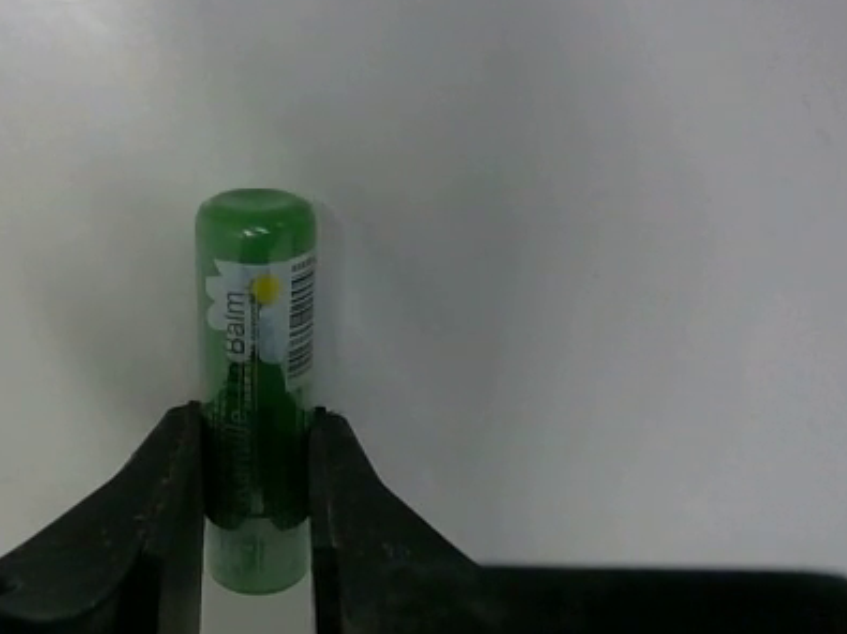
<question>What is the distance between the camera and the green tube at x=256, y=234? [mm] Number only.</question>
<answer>120</answer>
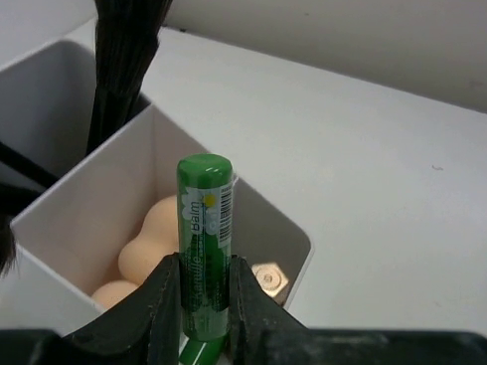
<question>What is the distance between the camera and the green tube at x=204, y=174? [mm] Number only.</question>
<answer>120</answer>
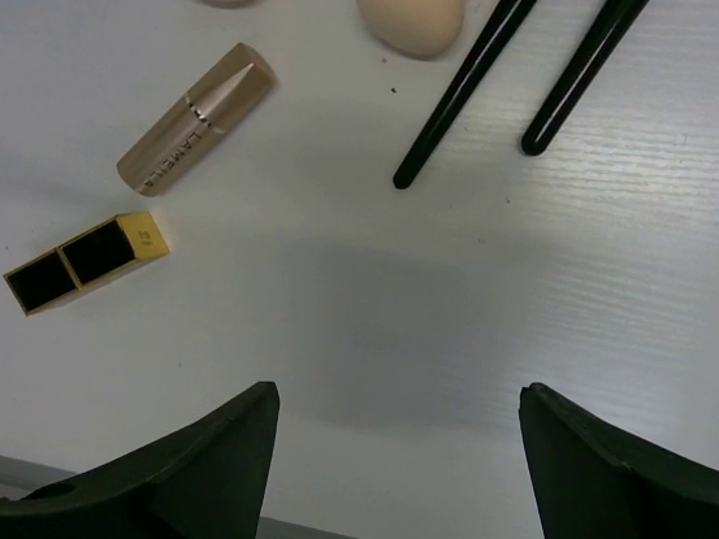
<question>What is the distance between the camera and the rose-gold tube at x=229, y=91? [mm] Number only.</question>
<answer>207</answer>
